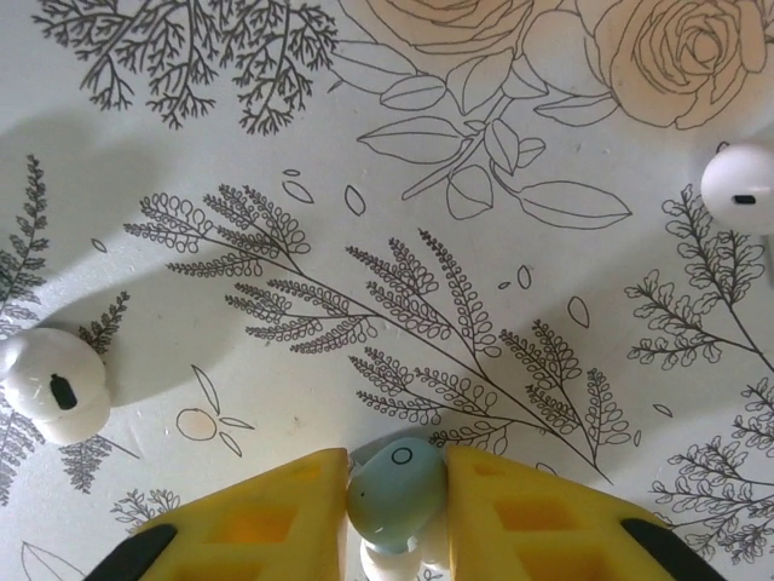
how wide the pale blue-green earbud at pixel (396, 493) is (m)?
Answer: 0.021
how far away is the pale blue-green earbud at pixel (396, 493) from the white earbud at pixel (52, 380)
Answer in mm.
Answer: 63
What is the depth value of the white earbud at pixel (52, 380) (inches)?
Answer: 3.2
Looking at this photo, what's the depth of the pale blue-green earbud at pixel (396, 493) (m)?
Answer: 0.085
